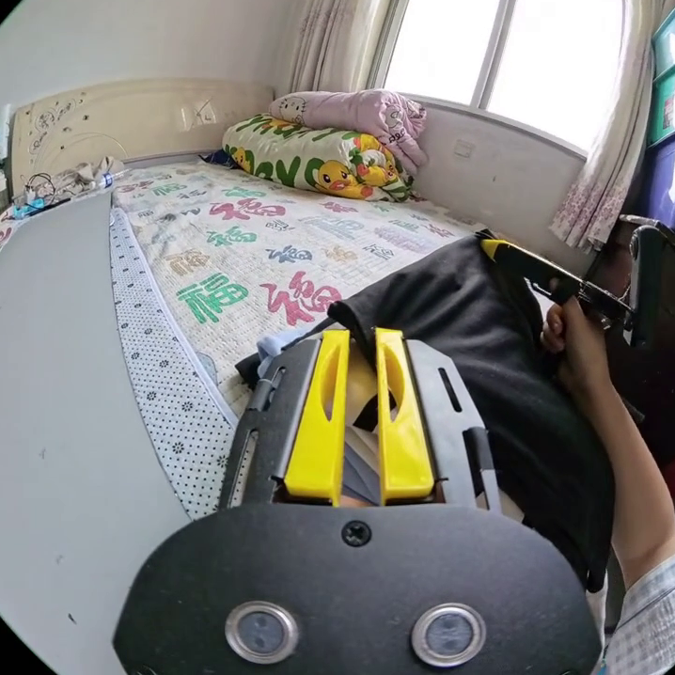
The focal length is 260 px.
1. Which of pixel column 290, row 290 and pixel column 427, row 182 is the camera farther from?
Pixel column 427, row 182
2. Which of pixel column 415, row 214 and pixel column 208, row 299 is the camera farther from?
Pixel column 415, row 214
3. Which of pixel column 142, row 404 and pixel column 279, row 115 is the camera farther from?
Pixel column 279, row 115
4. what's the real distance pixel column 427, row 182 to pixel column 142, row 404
2.25 m
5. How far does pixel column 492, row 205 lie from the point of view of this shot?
1.56 m
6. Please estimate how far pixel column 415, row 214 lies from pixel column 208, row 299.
1.34 m
